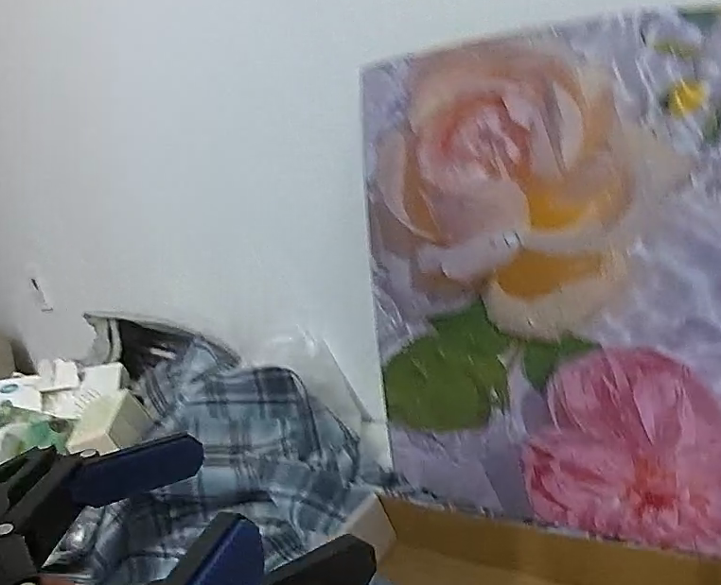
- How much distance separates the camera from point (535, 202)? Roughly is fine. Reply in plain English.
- The camera's distance to point (535, 202) comes out to 30 cm.
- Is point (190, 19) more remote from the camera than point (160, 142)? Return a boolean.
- false
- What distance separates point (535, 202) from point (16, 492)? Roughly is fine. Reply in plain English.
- Between point (535, 202) and point (16, 492), the distance is 28 cm.
